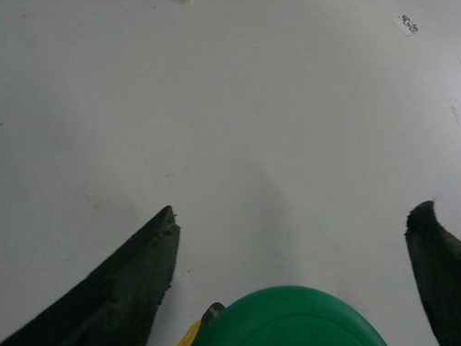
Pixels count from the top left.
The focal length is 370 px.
With the gripper as reference, the small white label seen at (406, 23) sits to the right.
Lining my fingers up with the green button seen at (289, 319) takes a sideways move of 0.2 cm to the left.
The forward distance from the fingertips along the tool axis to the small white label seen at (406, 23) is 19.3 cm.
